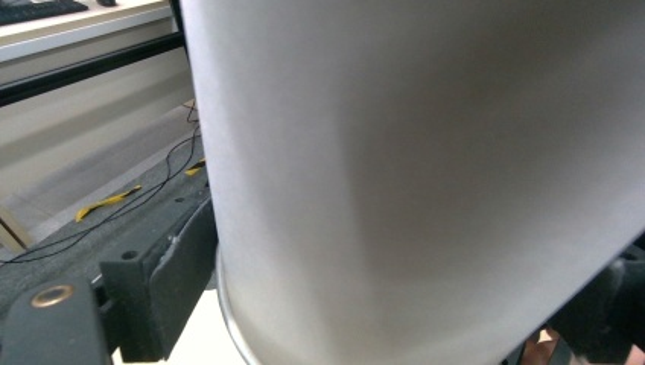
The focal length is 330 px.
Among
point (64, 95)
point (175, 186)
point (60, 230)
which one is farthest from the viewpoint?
point (175, 186)

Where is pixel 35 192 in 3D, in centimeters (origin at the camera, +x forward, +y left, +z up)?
(147.2, 129.1, -4.3)

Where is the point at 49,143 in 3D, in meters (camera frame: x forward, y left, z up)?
(1.224, 1.023, 0.146)

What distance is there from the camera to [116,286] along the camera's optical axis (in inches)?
2.54

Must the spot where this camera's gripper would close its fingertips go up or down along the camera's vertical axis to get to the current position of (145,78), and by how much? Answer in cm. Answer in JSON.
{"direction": "up", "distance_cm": 47.6}

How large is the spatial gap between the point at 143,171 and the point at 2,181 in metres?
0.566

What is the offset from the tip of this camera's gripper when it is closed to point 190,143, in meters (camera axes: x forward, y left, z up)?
(1.784, 0.770, 0.233)

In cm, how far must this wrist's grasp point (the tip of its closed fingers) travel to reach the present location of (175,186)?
165.2

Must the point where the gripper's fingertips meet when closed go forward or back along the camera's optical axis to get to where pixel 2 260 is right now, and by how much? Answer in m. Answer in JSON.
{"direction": "forward", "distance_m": 1.092}

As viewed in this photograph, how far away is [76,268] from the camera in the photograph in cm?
121.2

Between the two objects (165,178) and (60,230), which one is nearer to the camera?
(60,230)

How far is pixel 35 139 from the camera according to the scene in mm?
1178

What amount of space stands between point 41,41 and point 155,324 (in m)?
1.385

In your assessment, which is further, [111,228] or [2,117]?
[111,228]

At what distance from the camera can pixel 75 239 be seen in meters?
1.303

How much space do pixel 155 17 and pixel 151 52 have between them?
0.441 m

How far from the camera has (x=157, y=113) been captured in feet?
5.248

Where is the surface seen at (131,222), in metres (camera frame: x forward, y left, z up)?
(1.397, 0.814, -0.170)

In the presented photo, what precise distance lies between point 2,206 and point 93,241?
0.302 m

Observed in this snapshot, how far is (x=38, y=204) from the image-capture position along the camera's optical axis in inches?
56.21

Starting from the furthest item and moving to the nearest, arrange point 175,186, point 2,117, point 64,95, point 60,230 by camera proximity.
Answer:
point 175,186, point 60,230, point 64,95, point 2,117

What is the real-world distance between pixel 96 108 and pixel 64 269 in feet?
2.076

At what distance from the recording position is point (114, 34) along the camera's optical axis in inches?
48.28

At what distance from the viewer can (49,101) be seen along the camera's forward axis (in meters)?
1.167

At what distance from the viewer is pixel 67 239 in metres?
1.300

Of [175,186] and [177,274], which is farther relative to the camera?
[175,186]

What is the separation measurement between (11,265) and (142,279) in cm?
161.4
